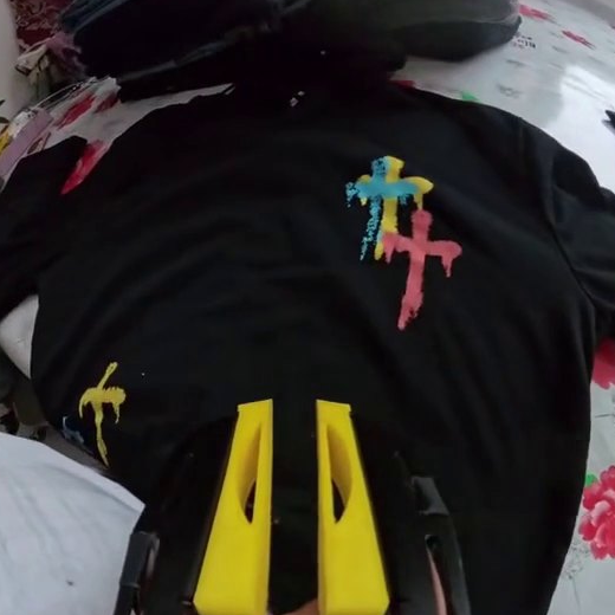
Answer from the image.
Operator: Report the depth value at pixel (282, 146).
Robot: 14.5 inches
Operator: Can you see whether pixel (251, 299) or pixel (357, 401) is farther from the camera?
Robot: Pixel (251, 299)
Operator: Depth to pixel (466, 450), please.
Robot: 8.5 inches
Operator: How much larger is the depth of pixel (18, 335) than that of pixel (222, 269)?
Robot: 2.0 inches
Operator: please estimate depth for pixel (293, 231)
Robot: 12.8 inches
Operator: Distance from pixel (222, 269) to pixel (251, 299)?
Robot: 1.9 inches
